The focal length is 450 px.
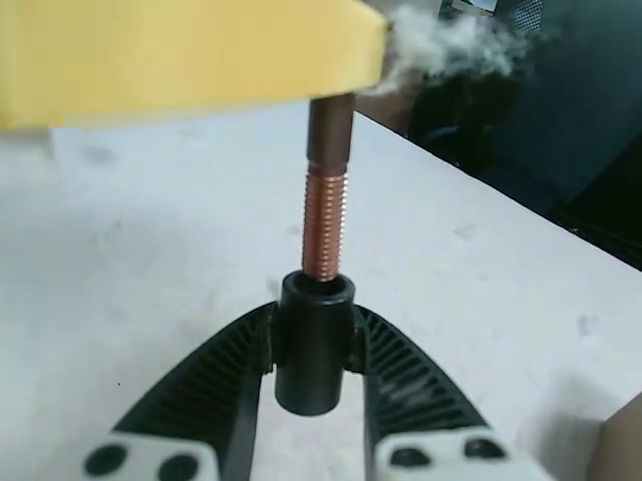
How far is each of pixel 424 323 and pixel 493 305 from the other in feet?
0.22

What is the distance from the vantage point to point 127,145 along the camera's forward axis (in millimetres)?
370

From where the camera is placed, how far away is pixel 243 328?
11.4 cm

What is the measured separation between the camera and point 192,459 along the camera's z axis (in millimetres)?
74

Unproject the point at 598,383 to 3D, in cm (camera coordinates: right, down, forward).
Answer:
(17.5, 9.4, 29.8)

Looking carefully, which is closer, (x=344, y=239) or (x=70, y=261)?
(x=70, y=261)

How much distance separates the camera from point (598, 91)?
406mm

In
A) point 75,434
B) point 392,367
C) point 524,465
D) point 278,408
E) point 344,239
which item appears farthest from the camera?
point 344,239

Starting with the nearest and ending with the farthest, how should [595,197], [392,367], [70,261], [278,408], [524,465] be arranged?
1. [524,465]
2. [392,367]
3. [278,408]
4. [70,261]
5. [595,197]

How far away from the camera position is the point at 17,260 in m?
0.25

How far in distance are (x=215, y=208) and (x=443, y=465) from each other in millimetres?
287

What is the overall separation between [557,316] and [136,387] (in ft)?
0.95

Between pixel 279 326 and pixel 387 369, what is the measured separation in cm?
3.3

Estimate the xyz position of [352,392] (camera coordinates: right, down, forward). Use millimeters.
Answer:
(11, 81, 242)

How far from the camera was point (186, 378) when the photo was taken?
0.311 ft

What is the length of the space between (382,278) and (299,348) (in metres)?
0.21

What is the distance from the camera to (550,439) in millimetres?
253

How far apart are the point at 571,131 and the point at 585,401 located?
10.24 inches

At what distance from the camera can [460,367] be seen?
0.28 meters

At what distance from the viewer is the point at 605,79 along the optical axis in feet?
1.31

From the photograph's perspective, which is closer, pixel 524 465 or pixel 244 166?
pixel 524 465

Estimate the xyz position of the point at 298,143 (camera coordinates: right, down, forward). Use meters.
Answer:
(-0.033, -0.098, 0.453)

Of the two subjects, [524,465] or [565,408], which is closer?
[524,465]
